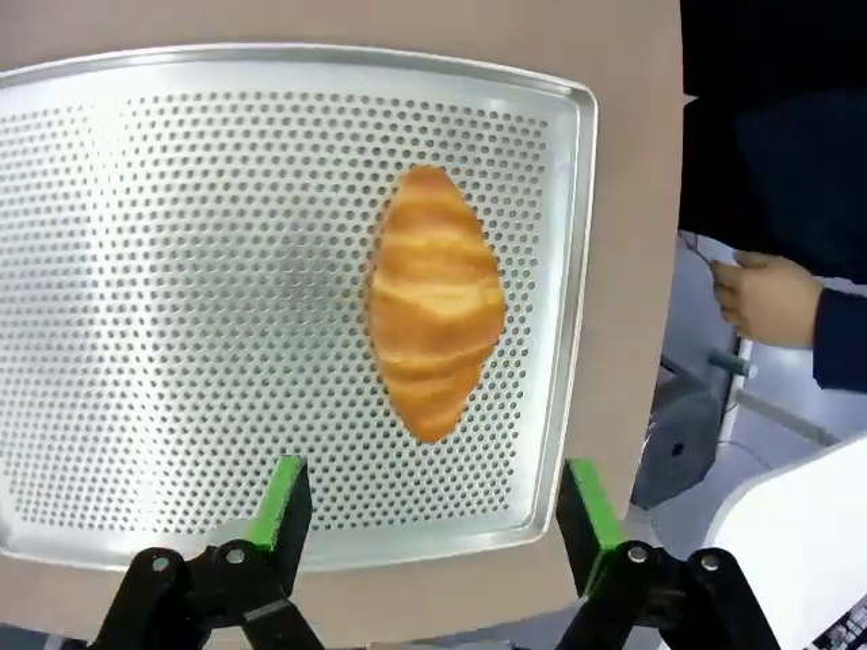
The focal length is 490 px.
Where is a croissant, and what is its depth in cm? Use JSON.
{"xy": [438, 301], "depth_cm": 22.4}
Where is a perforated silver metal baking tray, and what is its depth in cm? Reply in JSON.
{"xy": [194, 192], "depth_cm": 22.6}
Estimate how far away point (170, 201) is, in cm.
22.4
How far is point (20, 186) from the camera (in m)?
0.194
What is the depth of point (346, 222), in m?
0.252
